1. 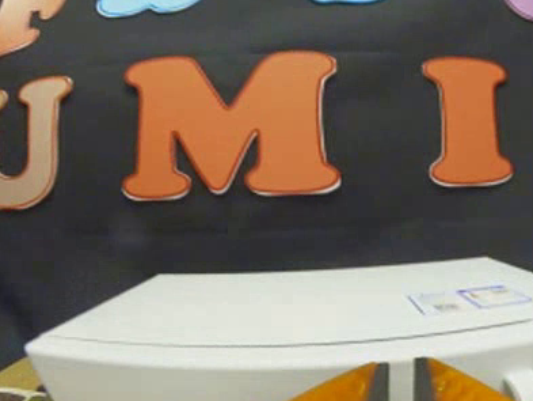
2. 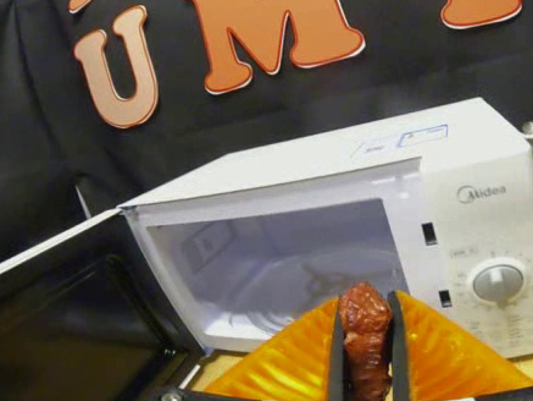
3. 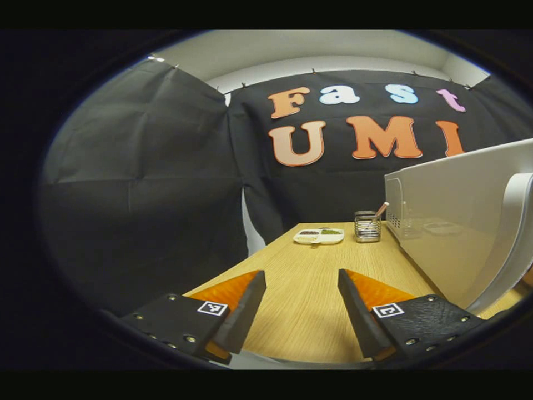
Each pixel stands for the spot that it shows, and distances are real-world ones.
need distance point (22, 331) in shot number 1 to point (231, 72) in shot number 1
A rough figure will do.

Approx. 78 centimetres.

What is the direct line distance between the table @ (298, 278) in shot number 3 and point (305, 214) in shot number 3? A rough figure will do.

Approx. 69 centimetres.

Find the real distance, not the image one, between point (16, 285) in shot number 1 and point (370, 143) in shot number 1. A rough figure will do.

Approx. 80 centimetres.

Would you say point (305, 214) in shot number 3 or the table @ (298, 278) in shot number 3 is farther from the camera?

Point (305, 214) in shot number 3.

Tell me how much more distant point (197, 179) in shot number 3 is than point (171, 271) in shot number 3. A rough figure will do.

Approx. 20 centimetres.

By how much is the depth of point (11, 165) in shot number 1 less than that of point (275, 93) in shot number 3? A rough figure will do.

19 centimetres.

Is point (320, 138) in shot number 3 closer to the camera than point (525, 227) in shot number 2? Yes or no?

No.

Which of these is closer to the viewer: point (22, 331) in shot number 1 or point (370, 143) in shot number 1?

Point (370, 143) in shot number 1.

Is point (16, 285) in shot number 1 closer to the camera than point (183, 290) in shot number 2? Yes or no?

No.

